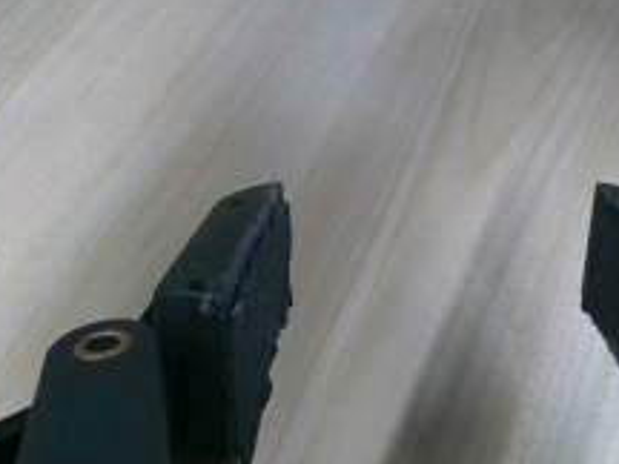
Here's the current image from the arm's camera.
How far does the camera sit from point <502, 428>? about 128 mm
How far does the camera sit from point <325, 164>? about 155 mm
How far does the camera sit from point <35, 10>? about 184 mm
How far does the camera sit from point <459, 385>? about 133 mm
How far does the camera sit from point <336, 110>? about 161 mm
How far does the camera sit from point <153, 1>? about 181 mm
